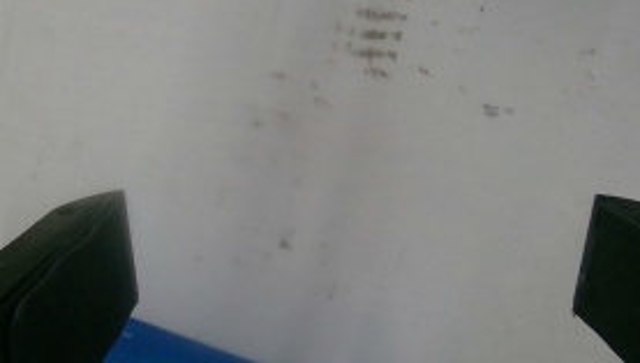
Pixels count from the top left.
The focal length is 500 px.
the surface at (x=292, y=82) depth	11.9 in
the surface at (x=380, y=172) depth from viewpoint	11.7 in
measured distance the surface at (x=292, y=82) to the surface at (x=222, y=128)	2.0 in
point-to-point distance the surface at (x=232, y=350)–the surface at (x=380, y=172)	5.8 in
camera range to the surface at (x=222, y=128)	12.3 in
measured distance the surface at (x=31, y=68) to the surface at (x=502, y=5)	11.7 in
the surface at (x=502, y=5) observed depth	11.2 in
